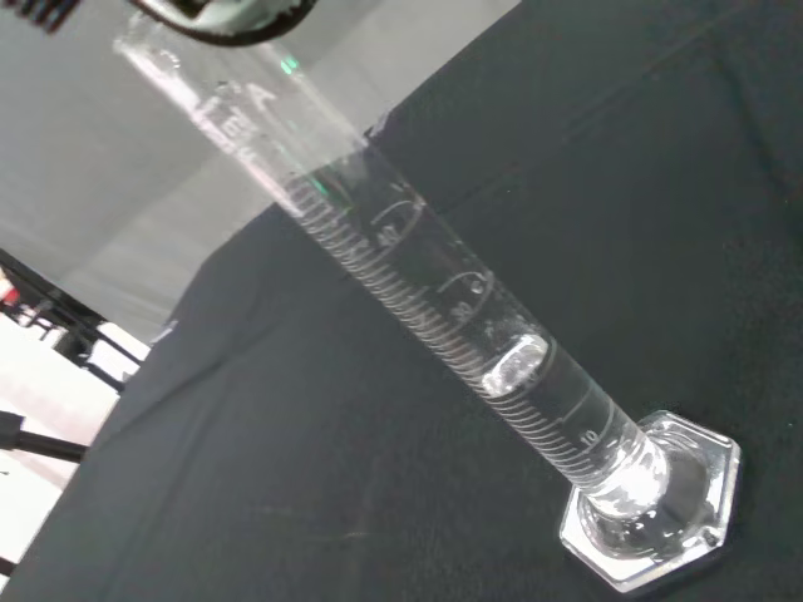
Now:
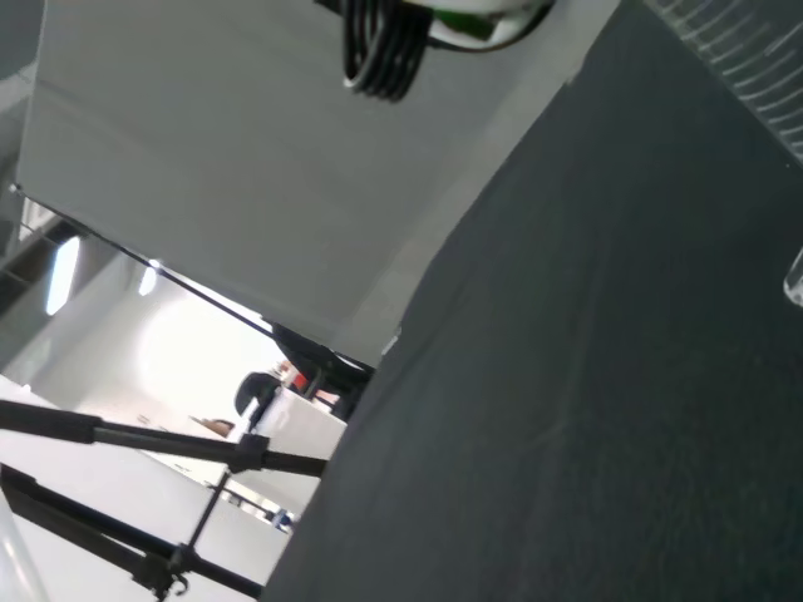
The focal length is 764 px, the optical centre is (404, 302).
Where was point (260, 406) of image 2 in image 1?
out of view
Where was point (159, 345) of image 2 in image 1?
out of view
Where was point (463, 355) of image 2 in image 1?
[256, 404]
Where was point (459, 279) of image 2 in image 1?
[250, 304]
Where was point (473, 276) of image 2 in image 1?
[266, 312]
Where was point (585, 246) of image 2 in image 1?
[382, 355]
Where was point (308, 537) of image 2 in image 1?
[62, 533]
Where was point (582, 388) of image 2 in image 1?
[375, 505]
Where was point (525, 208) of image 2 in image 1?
[324, 266]
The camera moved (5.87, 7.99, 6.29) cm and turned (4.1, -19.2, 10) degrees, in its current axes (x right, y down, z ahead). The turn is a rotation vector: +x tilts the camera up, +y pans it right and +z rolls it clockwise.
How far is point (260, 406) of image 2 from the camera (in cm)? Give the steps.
Same point in image 1: out of view, so can't triangulate
Depth by eye ≈ 286.6 cm
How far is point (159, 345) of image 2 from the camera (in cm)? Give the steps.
Same point in image 1: out of view, so can't triangulate
Depth by eye ≈ 729.2 cm
